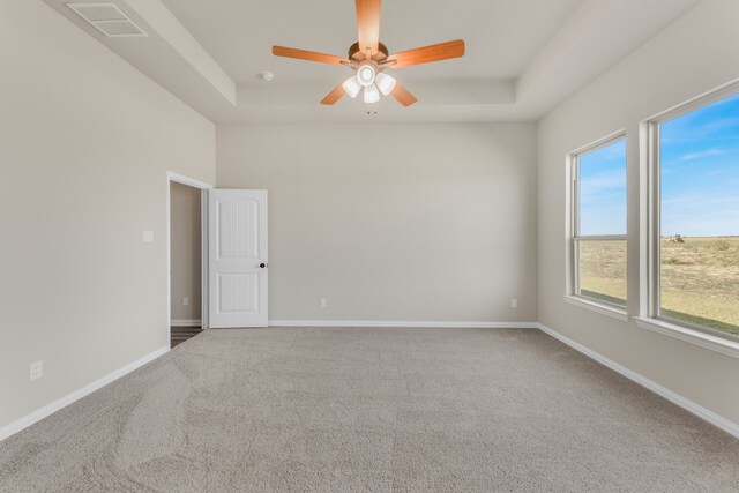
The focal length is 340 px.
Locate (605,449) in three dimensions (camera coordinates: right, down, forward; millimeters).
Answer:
(1394, 1199, 2008)

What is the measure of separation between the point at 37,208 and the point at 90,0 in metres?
1.46

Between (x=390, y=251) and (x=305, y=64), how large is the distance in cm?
254

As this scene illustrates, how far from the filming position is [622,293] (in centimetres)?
327

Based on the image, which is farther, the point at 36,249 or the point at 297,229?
the point at 297,229

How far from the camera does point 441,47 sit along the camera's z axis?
2152 mm

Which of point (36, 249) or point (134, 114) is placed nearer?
point (36, 249)

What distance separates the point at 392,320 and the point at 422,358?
1296 millimetres

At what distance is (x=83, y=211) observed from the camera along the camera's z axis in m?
2.70

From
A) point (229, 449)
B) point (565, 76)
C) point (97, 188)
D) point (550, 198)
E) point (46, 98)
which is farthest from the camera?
point (550, 198)

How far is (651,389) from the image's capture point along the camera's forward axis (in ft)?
9.07

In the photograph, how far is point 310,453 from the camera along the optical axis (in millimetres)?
1966

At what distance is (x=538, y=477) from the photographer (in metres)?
1.77

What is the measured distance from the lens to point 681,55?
2.49 meters

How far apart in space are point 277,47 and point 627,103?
119 inches

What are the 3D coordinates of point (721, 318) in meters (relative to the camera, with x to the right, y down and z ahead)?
(2.45, 0.50, 2.37)

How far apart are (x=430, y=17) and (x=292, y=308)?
380cm

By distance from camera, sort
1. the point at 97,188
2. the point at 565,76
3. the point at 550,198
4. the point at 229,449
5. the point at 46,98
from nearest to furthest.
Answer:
the point at 229,449 → the point at 46,98 → the point at 97,188 → the point at 565,76 → the point at 550,198

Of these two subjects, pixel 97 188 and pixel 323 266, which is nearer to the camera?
pixel 97 188

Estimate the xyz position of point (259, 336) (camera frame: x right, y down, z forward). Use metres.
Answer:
(-1.41, 1.15, 4.34)

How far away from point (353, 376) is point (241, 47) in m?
3.39

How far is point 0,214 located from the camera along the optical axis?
2.11 metres

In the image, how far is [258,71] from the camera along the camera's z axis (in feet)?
12.7
